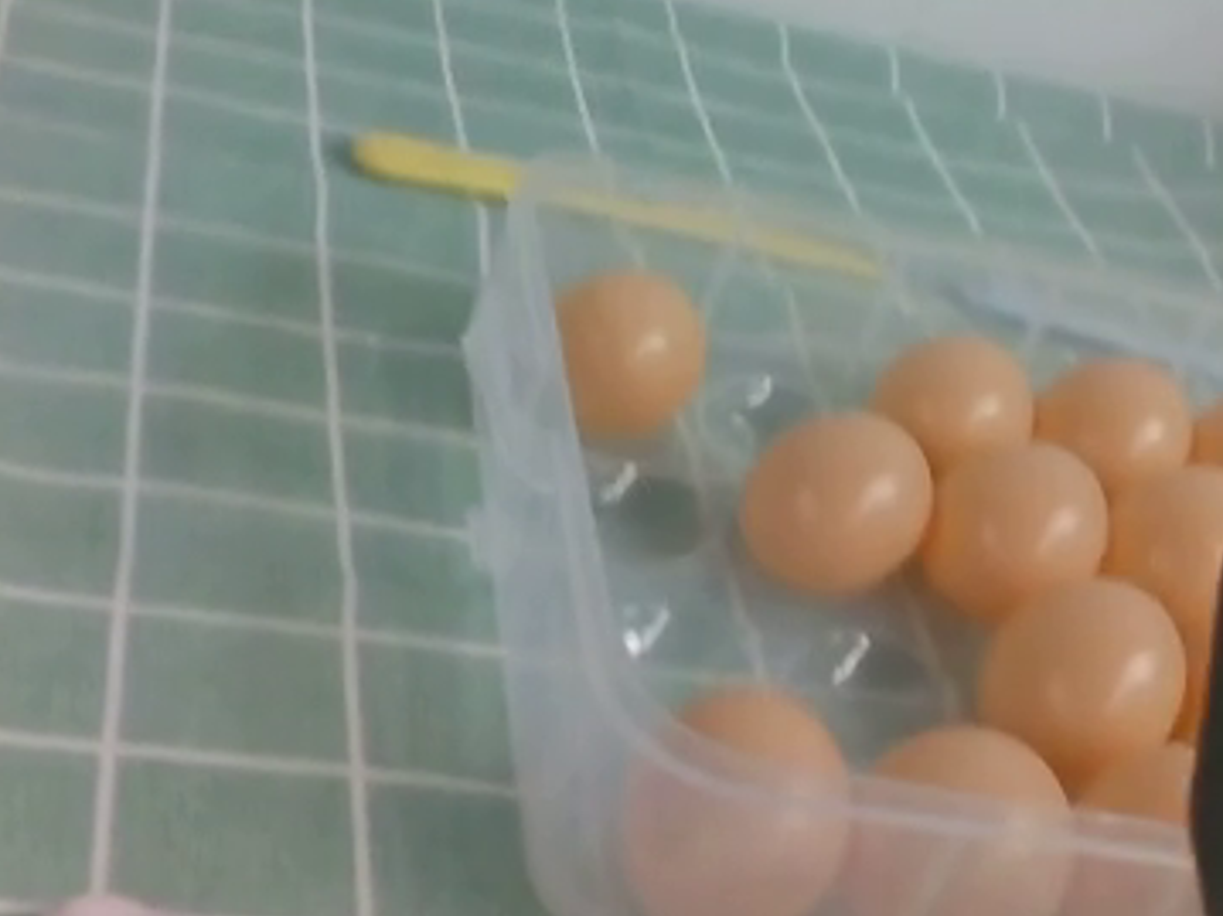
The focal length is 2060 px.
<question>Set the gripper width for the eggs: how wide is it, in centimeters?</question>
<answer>~4.6 cm</answer>
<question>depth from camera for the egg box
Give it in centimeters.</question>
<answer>~40.9 cm</answer>
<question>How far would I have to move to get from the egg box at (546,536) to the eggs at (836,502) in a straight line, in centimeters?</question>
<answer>~10.2 cm</answer>
